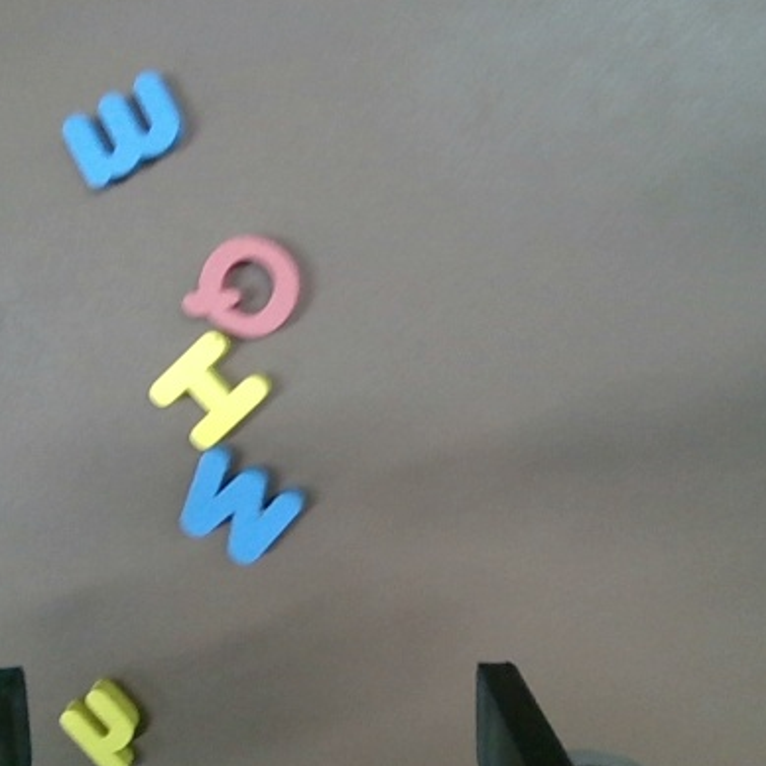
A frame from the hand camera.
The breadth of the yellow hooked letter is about 2.6 cm.
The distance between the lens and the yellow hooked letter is 28.7 cm.
